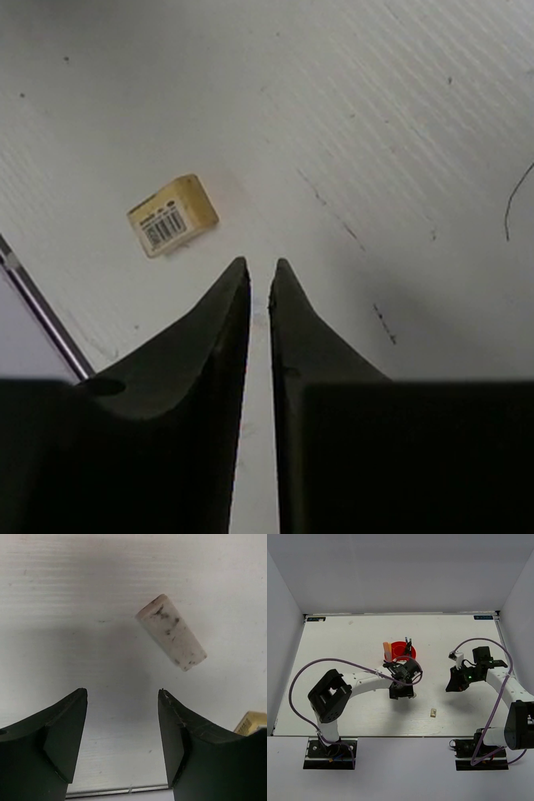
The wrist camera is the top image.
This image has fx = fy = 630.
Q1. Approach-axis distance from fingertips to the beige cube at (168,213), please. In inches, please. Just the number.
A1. 2.9

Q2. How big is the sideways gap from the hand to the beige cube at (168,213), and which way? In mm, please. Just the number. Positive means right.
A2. -41

